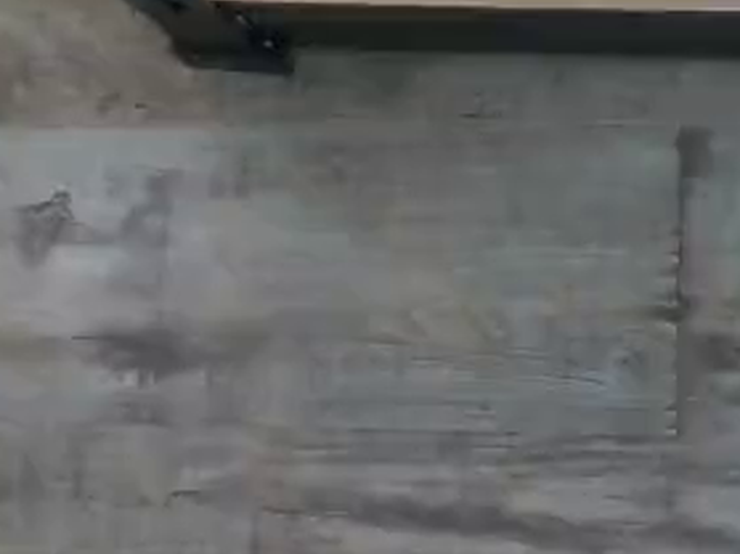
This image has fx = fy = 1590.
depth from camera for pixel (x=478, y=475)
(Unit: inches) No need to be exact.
26 in, roughly.

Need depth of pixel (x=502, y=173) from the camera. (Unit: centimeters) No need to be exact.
About 68 cm from the camera.

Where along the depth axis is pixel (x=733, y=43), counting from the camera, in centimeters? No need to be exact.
64 cm, roughly.

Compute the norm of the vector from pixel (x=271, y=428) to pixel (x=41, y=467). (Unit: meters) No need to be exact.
About 0.10 m apart.

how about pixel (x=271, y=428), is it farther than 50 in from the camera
no

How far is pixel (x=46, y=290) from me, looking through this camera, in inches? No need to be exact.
Roughly 28 in.

